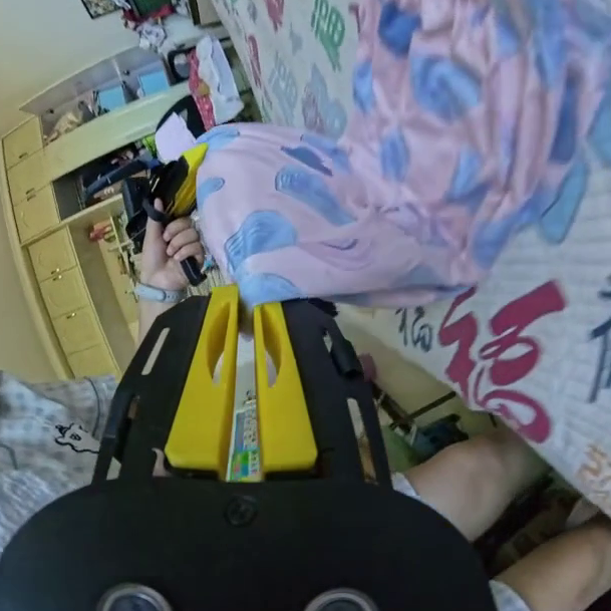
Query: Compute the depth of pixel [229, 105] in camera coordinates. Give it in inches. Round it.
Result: roughly 40 inches
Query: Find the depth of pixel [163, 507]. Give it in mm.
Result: roughly 42 millimeters
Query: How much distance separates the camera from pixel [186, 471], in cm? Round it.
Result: roughly 6 centimeters
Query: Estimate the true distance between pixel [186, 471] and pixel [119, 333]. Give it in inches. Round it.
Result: roughly 116 inches
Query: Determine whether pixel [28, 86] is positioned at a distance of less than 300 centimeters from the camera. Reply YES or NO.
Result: YES
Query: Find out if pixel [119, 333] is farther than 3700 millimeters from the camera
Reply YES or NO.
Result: NO
